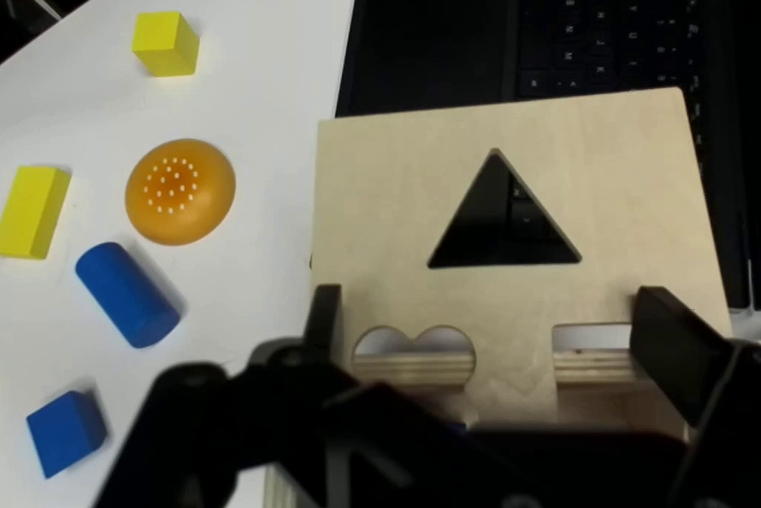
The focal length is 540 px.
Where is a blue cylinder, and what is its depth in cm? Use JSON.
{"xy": [128, 293], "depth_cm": 30.3}
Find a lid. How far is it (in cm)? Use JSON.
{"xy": [391, 219], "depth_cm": 17.8}
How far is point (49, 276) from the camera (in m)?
0.345
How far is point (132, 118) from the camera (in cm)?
37.2
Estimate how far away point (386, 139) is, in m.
0.187
